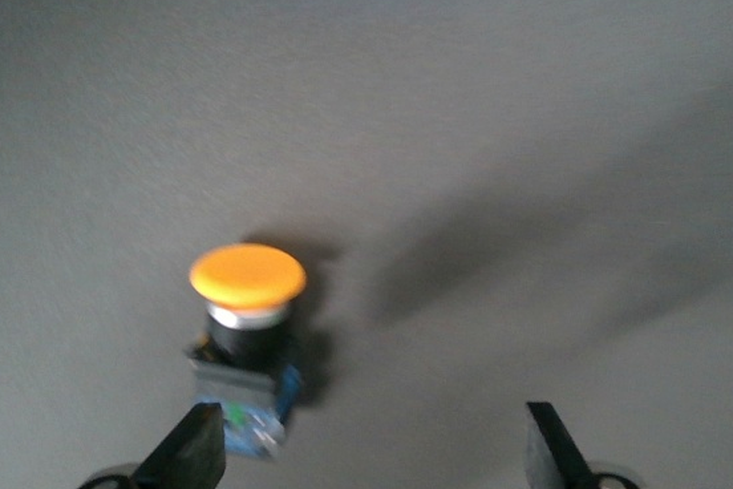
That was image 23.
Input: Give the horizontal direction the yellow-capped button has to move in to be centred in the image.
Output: right
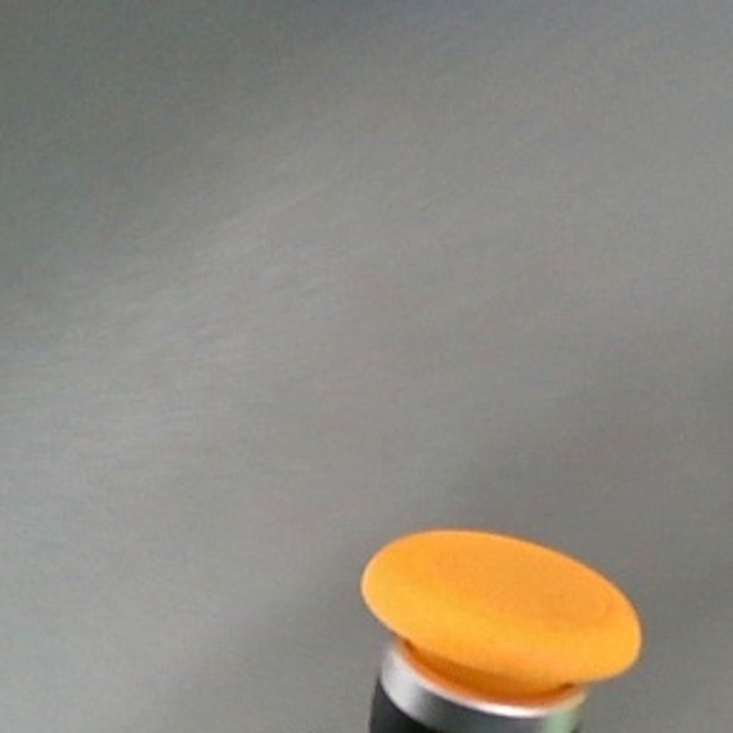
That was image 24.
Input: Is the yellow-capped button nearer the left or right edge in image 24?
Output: right
